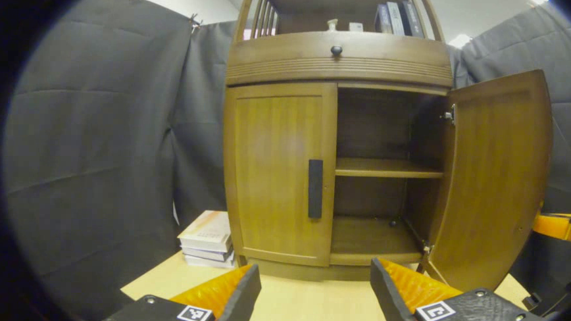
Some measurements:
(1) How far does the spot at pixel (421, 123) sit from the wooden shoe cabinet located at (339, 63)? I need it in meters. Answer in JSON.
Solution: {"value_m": 0.377}
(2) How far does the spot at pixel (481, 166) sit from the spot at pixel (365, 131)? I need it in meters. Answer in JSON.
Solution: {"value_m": 0.493}
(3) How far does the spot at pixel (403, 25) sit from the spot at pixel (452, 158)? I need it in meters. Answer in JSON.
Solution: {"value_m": 0.524}
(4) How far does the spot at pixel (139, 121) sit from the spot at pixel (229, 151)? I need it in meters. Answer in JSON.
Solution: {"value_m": 0.699}
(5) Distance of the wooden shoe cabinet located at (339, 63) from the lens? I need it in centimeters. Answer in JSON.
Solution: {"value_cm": 42.8}
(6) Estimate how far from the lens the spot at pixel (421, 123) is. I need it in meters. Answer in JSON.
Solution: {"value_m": 0.580}
